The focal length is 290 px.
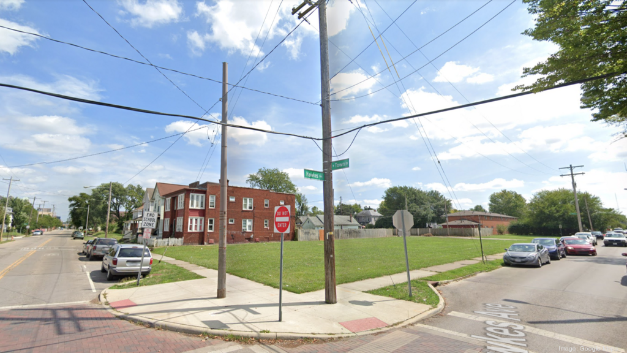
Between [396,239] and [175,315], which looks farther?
[396,239]

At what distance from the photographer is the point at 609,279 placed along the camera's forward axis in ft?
39.9

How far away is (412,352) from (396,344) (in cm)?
45

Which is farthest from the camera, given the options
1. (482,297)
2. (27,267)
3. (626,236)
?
(626,236)

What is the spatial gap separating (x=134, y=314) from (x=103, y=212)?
88.4 m

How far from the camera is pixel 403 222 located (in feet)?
32.5

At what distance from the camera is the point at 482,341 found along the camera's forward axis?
5.67 m

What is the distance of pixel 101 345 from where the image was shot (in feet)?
18.0

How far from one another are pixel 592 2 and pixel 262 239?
38760mm

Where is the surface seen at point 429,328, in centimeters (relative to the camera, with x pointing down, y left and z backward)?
(339, -259, -653)

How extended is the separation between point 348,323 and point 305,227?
56847 mm

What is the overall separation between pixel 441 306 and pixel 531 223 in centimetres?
6691

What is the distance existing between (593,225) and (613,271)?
65.2 meters

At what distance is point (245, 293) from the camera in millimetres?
9711

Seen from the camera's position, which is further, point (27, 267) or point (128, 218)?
point (128, 218)

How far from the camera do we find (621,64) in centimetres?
913

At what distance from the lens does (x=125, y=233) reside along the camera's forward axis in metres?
54.7

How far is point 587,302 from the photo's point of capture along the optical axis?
8414 mm

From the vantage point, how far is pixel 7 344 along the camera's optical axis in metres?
5.45

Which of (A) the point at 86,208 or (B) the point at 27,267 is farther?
(A) the point at 86,208

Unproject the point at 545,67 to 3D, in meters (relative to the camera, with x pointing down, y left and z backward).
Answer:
(-3.48, -7.41, -9.38)

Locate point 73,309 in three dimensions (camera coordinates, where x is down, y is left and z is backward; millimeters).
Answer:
(3691, 6644, -8125)

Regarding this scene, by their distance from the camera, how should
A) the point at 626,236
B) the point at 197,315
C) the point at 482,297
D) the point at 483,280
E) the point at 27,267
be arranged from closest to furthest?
the point at 197,315
the point at 482,297
the point at 483,280
the point at 27,267
the point at 626,236
